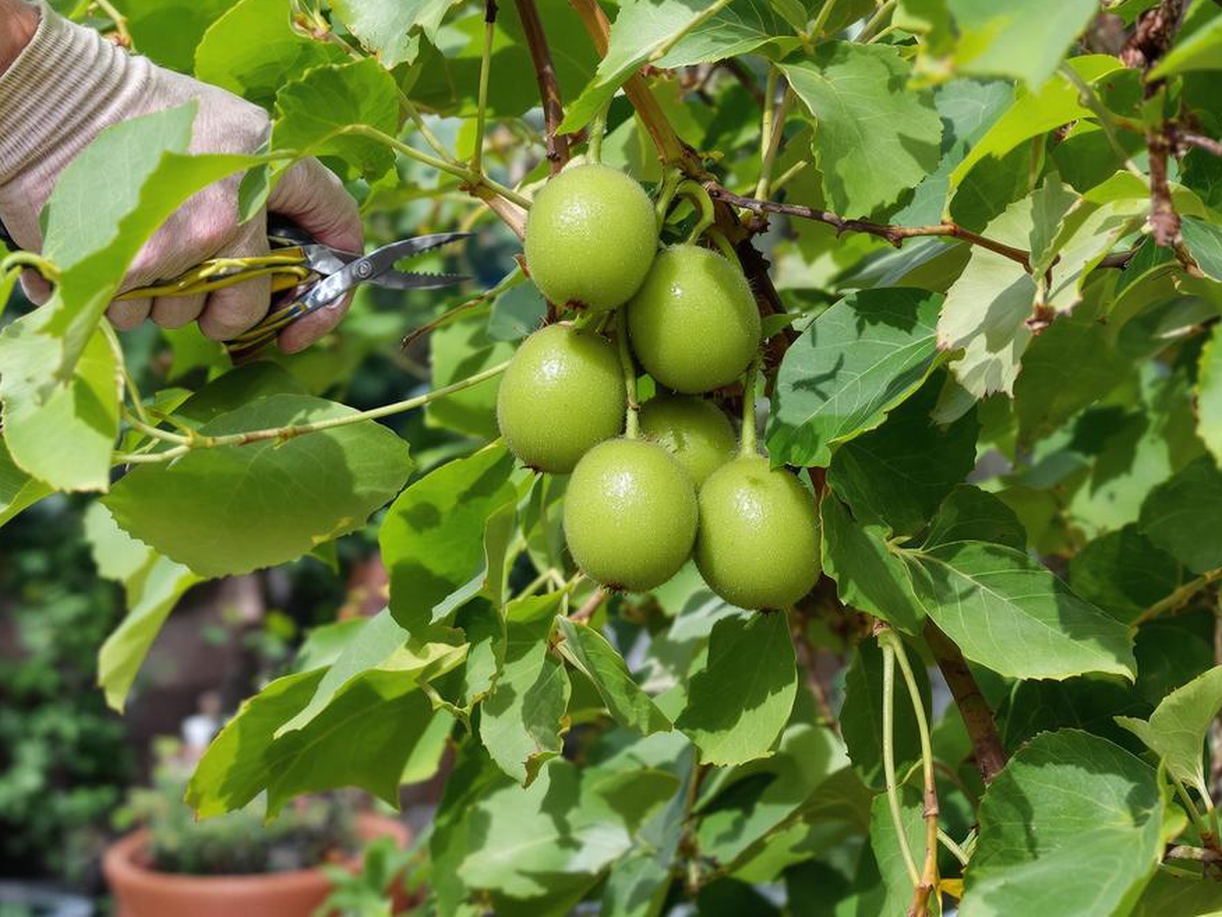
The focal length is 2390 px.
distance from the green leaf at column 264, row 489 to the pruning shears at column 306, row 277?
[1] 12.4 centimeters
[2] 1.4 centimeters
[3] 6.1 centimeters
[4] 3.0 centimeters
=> 1
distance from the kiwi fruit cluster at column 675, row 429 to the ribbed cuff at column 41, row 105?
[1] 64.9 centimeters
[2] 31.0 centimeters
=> 2
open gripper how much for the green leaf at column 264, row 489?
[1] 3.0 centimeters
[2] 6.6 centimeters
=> 2
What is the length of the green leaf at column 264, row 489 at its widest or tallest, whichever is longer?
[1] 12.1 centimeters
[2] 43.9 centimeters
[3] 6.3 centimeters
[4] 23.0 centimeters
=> 1
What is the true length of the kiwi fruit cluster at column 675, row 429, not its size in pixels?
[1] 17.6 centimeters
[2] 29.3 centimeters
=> 1
